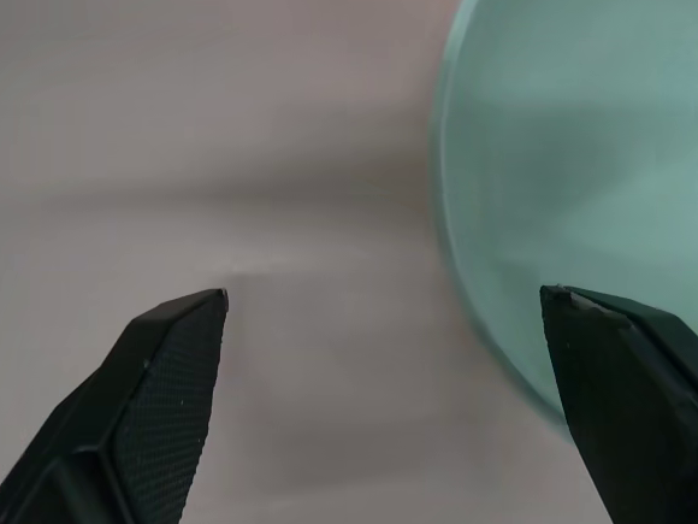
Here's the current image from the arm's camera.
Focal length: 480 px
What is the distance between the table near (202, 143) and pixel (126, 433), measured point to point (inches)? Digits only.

3.3

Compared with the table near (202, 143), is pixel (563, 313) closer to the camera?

yes

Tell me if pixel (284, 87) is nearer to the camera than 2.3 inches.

no

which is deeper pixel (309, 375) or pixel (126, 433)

pixel (309, 375)

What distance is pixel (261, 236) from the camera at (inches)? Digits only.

5.0

